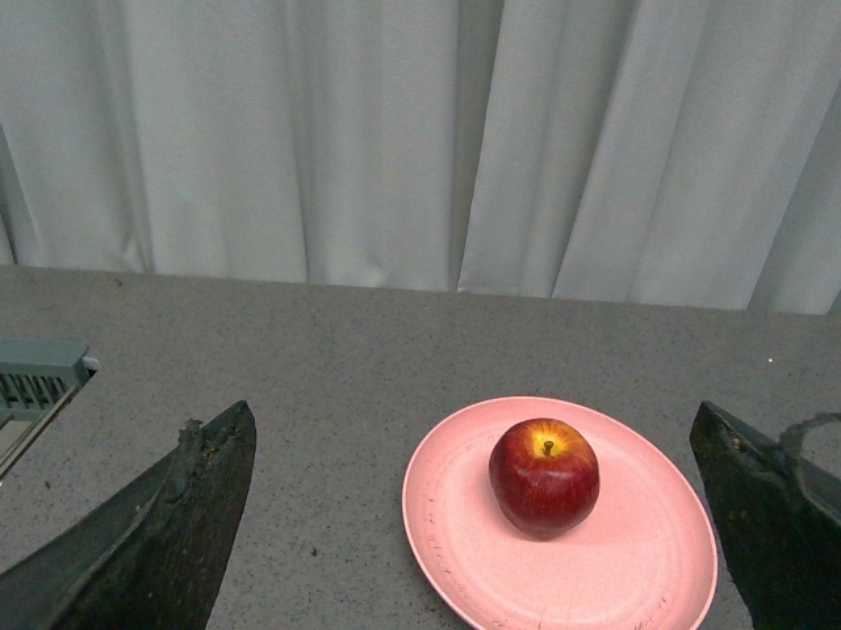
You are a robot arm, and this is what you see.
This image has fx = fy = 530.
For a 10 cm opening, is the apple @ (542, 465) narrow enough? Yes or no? Yes.
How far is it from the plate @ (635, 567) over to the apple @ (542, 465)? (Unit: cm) ~10.6 cm.
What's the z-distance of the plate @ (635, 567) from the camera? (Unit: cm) ~37.2 cm.
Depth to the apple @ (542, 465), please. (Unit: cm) ~35.7 cm.
